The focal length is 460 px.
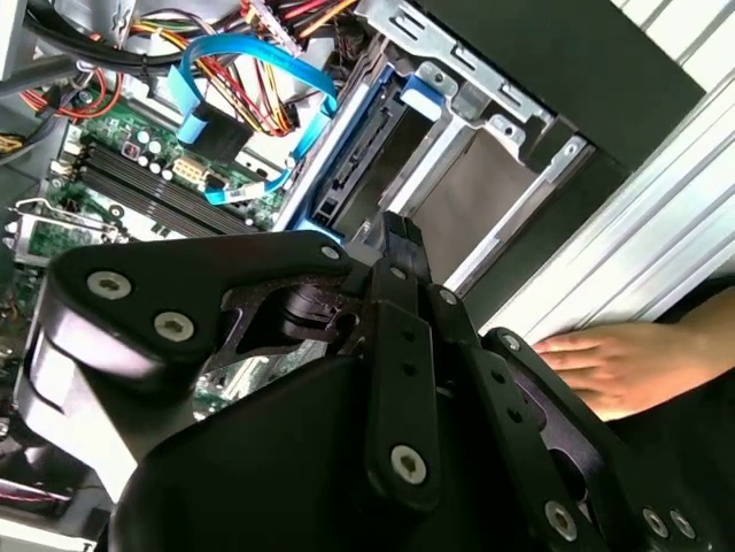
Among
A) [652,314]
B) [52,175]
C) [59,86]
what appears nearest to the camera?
[59,86]

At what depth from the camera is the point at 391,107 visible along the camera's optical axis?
0.18 meters

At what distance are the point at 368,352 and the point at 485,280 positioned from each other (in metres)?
0.12

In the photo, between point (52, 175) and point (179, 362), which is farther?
point (52, 175)

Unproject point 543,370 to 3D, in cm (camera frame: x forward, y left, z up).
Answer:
(11.4, -4.5, -2.4)

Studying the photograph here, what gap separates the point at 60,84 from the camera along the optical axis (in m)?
0.28

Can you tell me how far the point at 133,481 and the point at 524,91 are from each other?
167mm

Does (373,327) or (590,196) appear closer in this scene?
(373,327)

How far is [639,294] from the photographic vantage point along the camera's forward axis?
423mm

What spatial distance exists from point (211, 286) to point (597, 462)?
0.282ft

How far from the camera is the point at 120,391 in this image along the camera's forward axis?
6.9 centimetres

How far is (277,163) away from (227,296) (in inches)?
10.71

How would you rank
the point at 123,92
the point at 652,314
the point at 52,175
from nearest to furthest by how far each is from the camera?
1. the point at 123,92
2. the point at 52,175
3. the point at 652,314

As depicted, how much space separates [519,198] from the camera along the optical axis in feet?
0.62

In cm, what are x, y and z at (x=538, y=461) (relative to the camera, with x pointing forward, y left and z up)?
(7.6, -2.9, -3.2)

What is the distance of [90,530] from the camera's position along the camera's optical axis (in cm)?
31.9

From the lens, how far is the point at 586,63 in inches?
6.13

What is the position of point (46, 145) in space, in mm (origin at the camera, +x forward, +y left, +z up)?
(327, 232, 93)

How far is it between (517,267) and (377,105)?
9.1 centimetres

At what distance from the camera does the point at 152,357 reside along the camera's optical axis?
6.5 centimetres

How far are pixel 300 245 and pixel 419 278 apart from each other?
41 millimetres

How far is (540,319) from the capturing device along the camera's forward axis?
43.7cm

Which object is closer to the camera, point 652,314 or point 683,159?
point 683,159
